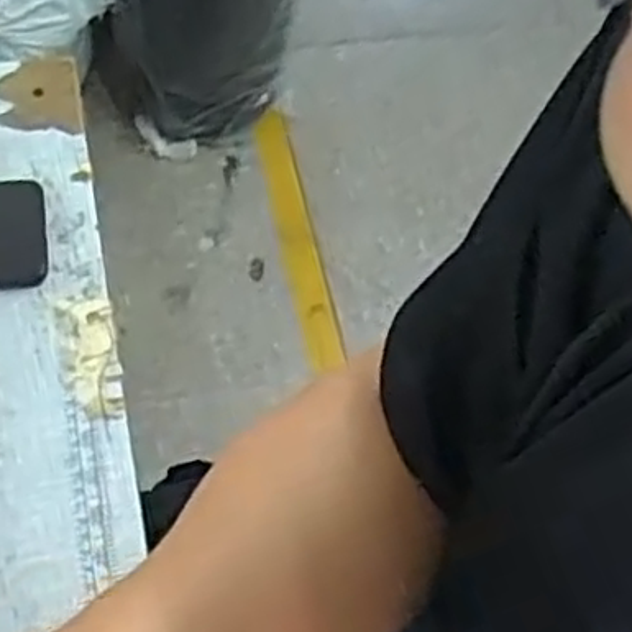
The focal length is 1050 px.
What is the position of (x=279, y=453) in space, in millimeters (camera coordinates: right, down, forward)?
(-15, 54, 421)

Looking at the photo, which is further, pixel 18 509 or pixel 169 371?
pixel 169 371

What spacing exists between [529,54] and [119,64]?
2.937ft

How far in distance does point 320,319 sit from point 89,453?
0.905 meters

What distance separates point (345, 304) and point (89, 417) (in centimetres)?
91.5

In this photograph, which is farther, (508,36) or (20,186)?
(508,36)

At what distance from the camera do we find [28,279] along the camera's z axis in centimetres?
72.9

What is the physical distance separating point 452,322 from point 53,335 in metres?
0.394

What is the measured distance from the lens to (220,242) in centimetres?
161.2

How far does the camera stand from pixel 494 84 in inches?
76.05

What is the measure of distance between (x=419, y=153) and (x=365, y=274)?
280mm

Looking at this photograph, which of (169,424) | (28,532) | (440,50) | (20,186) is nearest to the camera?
(28,532)

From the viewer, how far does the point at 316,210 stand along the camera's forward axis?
163.1 cm

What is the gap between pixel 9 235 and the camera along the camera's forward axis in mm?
733

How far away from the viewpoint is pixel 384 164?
1.708m

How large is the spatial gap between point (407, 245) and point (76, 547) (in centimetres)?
106.0

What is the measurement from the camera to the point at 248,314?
160.1 cm

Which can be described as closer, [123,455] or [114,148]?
[123,455]

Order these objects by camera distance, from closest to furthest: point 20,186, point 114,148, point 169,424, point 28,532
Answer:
point 28,532, point 20,186, point 169,424, point 114,148

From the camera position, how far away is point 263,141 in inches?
65.31

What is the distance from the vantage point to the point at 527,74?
1.999 meters

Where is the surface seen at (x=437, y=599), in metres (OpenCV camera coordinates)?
(0.044, 0.105, 0.412)

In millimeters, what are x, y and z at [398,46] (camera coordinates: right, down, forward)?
(145, -471, 1825)
